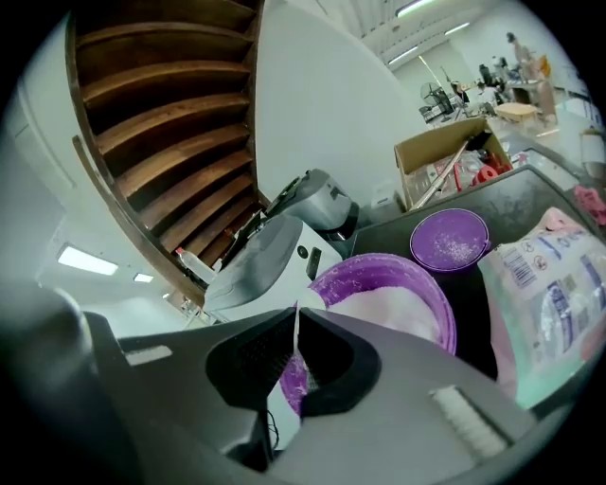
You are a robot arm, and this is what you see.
**Question:** How far away does the spot at [310, 236] sit from the point where this was shot? (Unit: inches) Number only.
**Answer:** 23.9

**Question:** How much more depth does the spot at [208, 191] have than the spot at [401, 126]? (Unit: inches) Number only.
**Answer:** 13.8

**Question:** Is the spot at [401, 209] nearer to the point the photo was taken from than the spot at [269, 329]? (Y/N)
**Answer:** N

**Question:** If you measured from the camera, would the spot at [246, 294] or the spot at [287, 152] be closer?
**Answer:** spot at [246, 294]

**Question:** How far does the spot at [287, 152] sit from the spot at [401, 209]? (Unit: inches) Number only.
**Answer:** 42.9

